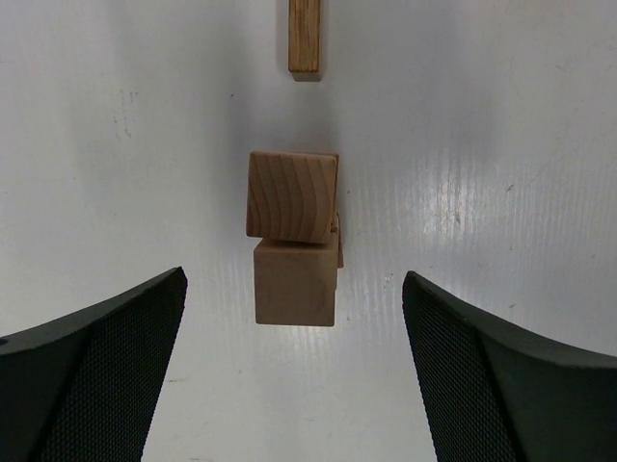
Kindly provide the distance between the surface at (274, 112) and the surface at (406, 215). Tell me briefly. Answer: It comes to 9.5cm.
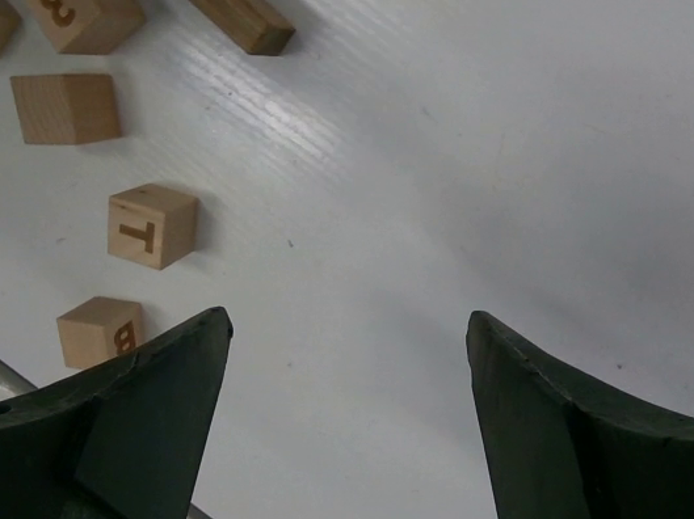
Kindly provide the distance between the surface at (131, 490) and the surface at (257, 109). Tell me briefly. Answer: It comes to 18.0cm.
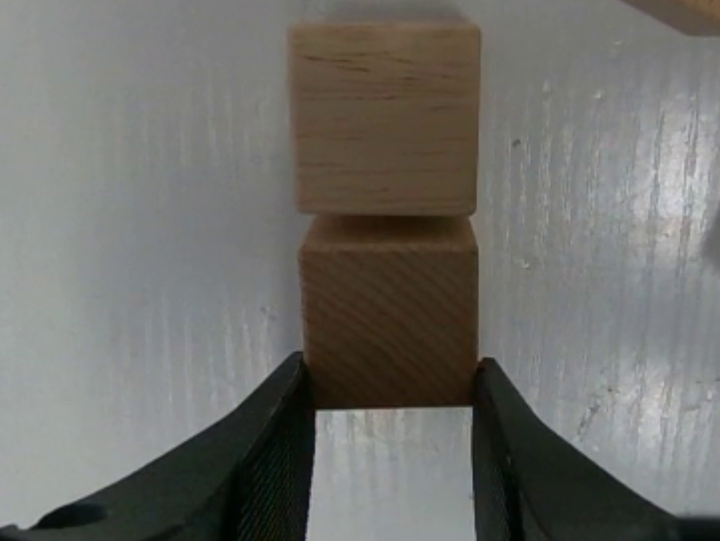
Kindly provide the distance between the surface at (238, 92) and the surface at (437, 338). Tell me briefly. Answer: It comes to 6.3cm.
